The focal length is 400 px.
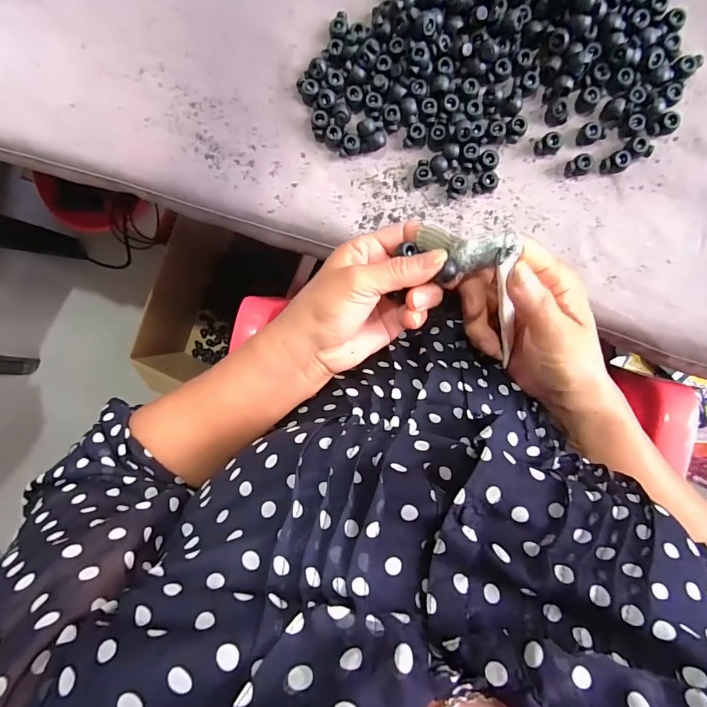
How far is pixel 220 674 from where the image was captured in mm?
136

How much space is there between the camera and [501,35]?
1.039ft

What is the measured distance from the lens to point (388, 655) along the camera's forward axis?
13.4 cm

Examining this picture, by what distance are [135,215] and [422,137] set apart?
0.616m

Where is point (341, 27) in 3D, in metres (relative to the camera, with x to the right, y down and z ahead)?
(-0.010, -0.262, 0.332)

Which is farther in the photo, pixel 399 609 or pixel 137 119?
pixel 137 119

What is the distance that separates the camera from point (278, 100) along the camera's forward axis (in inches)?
13.69

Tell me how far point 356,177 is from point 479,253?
5.75 inches

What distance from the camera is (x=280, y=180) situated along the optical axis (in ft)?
1.151

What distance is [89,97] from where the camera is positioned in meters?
0.367

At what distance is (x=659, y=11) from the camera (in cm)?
30.9

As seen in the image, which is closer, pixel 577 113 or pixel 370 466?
pixel 370 466

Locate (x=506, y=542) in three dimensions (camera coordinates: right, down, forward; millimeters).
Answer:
(71, 89, 185)

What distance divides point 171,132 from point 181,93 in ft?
0.112

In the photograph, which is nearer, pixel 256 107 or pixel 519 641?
pixel 519 641

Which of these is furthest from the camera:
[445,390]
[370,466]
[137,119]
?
[137,119]

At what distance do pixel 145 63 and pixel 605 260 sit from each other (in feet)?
1.404

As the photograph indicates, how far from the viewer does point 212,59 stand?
13.98 inches

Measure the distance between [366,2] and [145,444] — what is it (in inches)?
15.31

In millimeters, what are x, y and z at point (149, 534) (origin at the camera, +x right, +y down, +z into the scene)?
(-117, 105, 229)

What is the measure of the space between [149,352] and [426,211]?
0.639 meters

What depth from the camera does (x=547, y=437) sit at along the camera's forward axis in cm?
28.3

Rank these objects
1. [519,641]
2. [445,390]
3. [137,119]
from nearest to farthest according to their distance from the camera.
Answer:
[519,641] → [445,390] → [137,119]
